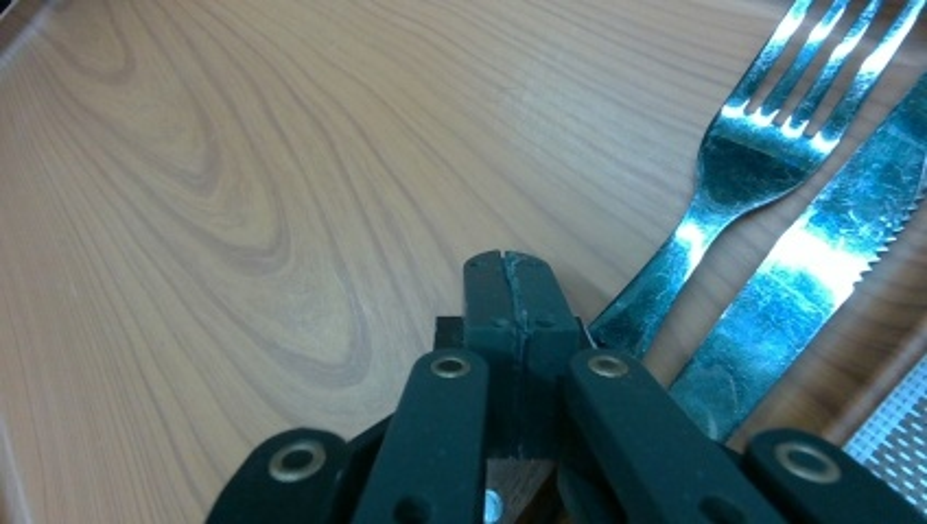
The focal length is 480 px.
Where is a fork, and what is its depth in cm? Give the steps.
Position in the image: (761, 153)
Edges: (707, 135), (788, 191)
Size in the image = sqrt((788 - 707)^2 + (191 - 135)^2) = 98 px
True size: about 2.1 cm
Distance = focal length * true size / size in the image = 480 * 2.1 / 98 = 10.3 cm
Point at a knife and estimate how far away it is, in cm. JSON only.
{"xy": [845, 230], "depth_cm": 9.2}
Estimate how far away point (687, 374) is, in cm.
9.3
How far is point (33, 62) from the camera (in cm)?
24.4
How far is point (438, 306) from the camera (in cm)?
12.0
